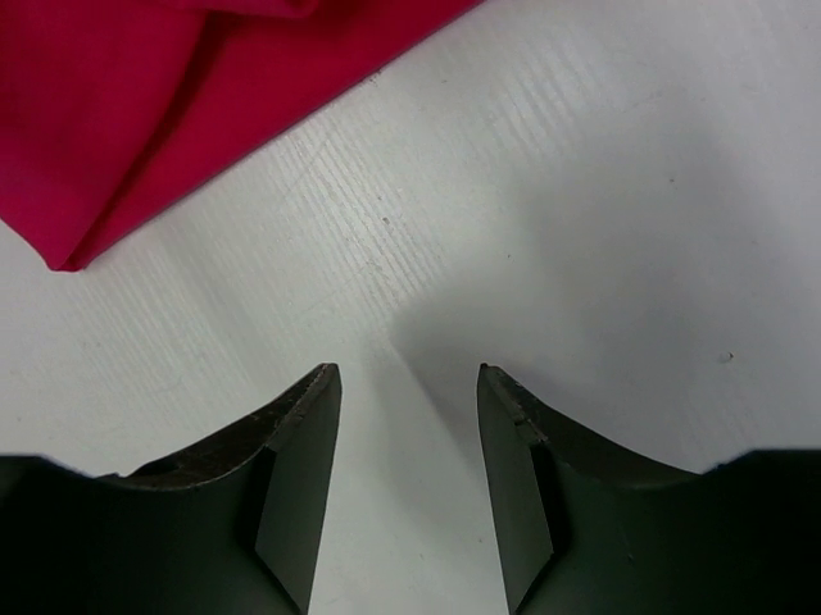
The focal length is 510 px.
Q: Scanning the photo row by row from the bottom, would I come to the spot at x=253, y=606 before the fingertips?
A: Yes.
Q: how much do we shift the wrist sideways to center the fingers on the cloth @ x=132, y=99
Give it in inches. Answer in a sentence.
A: I'd say 3.5 in left.
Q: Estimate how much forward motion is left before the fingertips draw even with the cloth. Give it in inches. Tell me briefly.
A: Estimated 2.9 in.
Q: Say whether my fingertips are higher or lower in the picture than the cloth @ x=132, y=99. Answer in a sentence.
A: In the picture, the fingertips appear lower than the cloth @ x=132, y=99.
